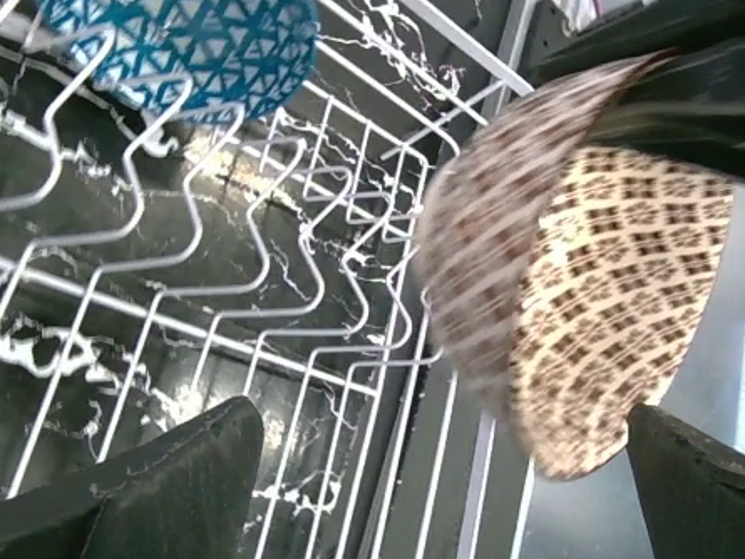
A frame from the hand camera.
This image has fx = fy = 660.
(1) To spot the patterned dish at <208, 2> near the beginning of an edge-to-edge sweep of the photo, should the sweep begin at the left or right edge?
a: left
b: right
Solution: a
(2) Suppose another picture is butted against this photo's right edge. Is the patterned dish at <208, 2> nearer that shared border than the opposite edge?
a: yes
b: no
Solution: b
(3) Sorting detections by x ascending, would the beige-brown patterned bowl at <570, 253> come before or after an object sitting exactly at the image centre?
a: after
b: before
Solution: a
